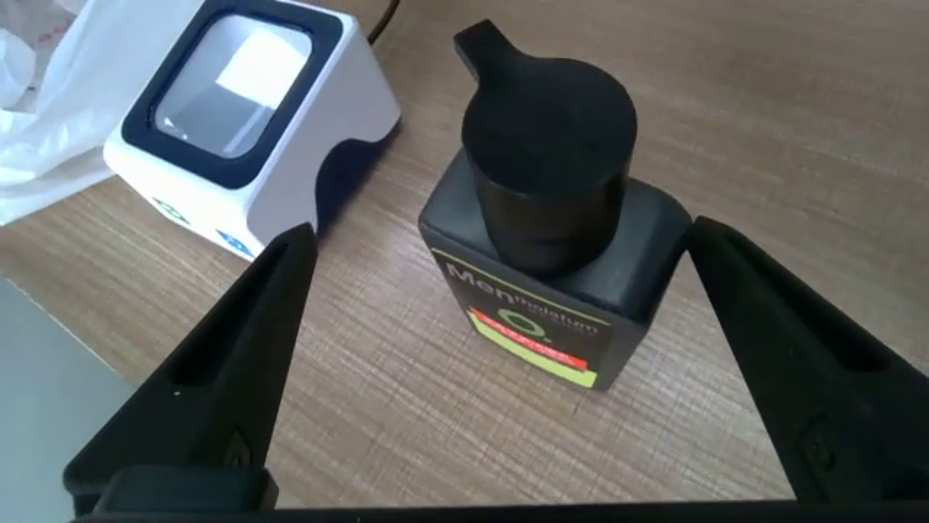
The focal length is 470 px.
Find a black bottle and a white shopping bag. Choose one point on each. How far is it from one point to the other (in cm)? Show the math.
Black bottle: at (553, 234), depth: about 9.6 cm
White shopping bag: at (102, 48), depth: about 21.4 cm
Gap across the image: about 20.6 cm
Depth gap = 21.4 - 9.6 = 11.8 cm
Straight-line distance = sqrt(gap across the image^2 + depth gap^2) = sqrt(20.6^2 + 11.8^2) = 23.7 cm
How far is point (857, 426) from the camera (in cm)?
6.8
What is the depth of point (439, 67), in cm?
29.0
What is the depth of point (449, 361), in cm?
22.0
